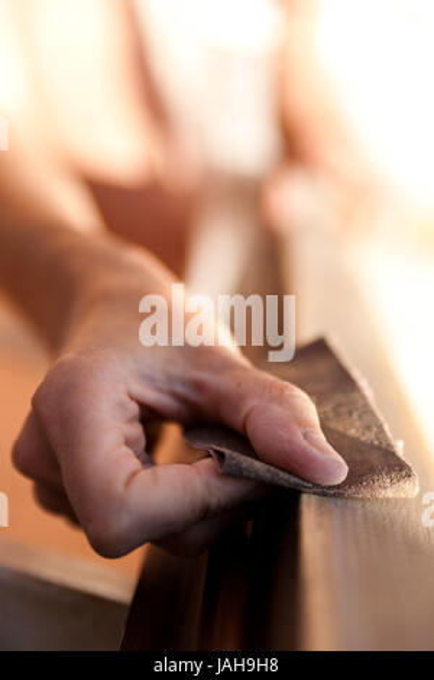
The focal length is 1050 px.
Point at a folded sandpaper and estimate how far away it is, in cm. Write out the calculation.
Location: (337, 427)
Endpoints: (190, 427), (413, 470)
Apparent size = √((413 − 190)² + (470 − 427)²) = 227 px
Actual size ≈ 9.5 cm
Distance = focal length × actual size / apparent size = 1050 × 9.5 / 227 = 43.9 cm
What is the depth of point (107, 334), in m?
0.478
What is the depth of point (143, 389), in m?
0.465
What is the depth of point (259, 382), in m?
0.445
